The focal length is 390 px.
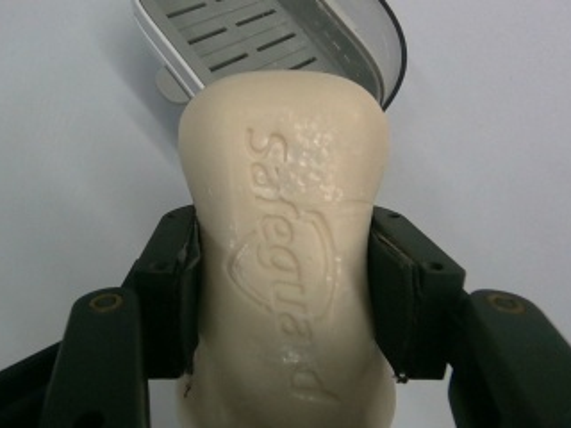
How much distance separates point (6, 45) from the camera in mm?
193

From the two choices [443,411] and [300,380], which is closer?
[300,380]

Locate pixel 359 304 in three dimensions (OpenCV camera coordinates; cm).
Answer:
(1.6, 1.9, 8.5)

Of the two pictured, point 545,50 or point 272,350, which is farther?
point 545,50

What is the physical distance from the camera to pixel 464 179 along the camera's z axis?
0.222m

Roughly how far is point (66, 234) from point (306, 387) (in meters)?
0.151

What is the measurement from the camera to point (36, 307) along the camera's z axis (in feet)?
0.560

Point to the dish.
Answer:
[281, 40]

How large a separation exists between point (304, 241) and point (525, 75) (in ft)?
0.754

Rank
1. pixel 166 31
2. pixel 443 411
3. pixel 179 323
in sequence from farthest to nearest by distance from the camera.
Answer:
pixel 443 411, pixel 166 31, pixel 179 323

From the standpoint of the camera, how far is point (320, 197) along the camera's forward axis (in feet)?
0.271

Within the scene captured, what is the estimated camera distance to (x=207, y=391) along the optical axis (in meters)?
0.083

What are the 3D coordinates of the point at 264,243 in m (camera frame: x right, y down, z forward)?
(-0.004, 0.006, 0.081)

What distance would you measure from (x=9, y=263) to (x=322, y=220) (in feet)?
0.548

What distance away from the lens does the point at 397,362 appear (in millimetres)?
78

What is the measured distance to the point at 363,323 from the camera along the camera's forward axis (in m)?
0.085

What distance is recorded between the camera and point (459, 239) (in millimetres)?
214

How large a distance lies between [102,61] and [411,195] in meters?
0.181
